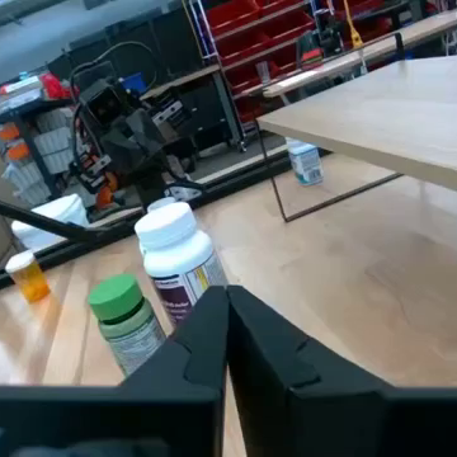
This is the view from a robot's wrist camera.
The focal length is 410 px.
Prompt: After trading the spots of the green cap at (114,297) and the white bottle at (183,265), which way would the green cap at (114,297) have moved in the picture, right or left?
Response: right

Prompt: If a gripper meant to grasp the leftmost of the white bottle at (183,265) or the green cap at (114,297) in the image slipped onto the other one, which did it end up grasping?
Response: the white bottle

